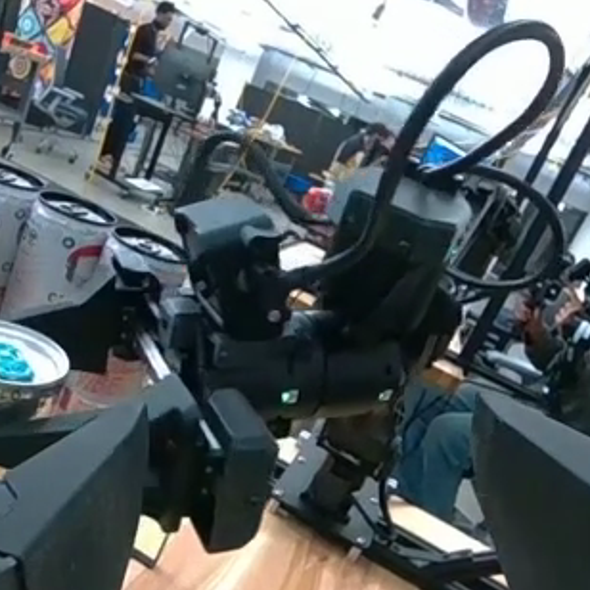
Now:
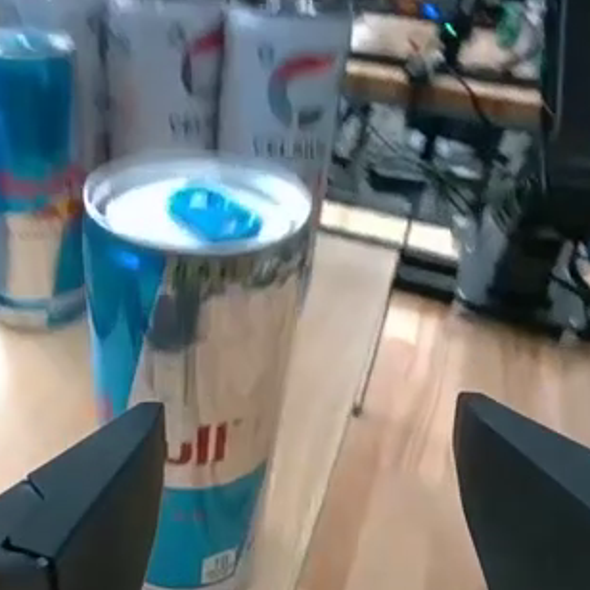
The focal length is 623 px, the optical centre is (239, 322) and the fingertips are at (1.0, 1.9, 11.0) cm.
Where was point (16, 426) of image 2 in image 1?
out of view
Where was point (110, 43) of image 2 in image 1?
[25, 230]
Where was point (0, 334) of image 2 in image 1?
out of view
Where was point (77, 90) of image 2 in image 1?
out of view
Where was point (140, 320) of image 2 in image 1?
out of view
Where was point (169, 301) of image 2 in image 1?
out of view
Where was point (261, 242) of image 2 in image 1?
[26, 384]
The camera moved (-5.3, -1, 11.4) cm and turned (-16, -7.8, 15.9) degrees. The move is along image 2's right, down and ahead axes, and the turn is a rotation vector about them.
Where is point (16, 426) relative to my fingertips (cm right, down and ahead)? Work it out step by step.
Match in image 1: out of view, so can't triangulate
Estimated depth ~ 26.3 cm
Right of the camera = (x - centre x) * depth / focal length = (16 - 239) * 26.3 / 623 = -9.4 cm
Down from the camera = (y - centre y) * depth / focal length = (426 - 322) * 26.3 / 623 = 4.4 cm
From the fingertips = (right, down, depth) - fingertips = (-9.4, 4.4, 26.3) - (1.0, 1.9, 11.0) = (-10.4, 2.5, 15.3) cm
Between the fingers? no
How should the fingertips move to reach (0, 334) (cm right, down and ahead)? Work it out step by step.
Match in image 1: out of view, so can't triangulate
Estimated depth ~ 31.1 cm
Right of the camera = (x - centre x) * depth / focal length = (0 - 239) * 31.1 / 623 = -11.9 cm
Down from the camera = (y - centre y) * depth / focal length = (334 - 322) * 31.1 / 623 = 0.6 cm
From the fingertips = (right, down, depth) - fingertips = (-11.9, 0.6, 31.1) - (1.0, 1.9, 11.0) = (-12.9, -1.3, 20.1) cm
Between the fingers? no
